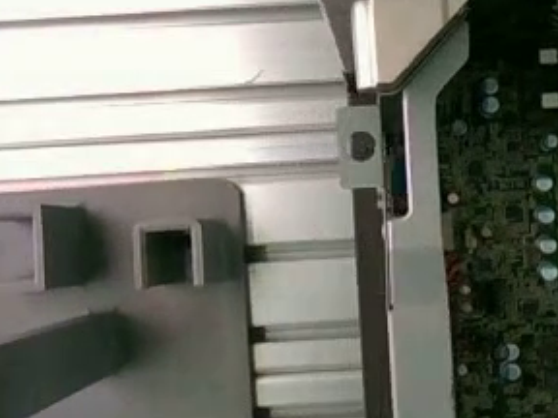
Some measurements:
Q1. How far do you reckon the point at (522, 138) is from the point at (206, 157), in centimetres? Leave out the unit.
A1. 15.5

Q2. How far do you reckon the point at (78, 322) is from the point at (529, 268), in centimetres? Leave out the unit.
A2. 20.5

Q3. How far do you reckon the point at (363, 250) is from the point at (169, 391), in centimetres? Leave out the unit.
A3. 11.8

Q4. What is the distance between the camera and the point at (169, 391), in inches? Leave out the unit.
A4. 15.2

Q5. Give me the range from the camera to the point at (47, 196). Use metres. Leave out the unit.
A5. 0.400

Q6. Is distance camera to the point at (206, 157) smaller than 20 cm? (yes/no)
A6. no

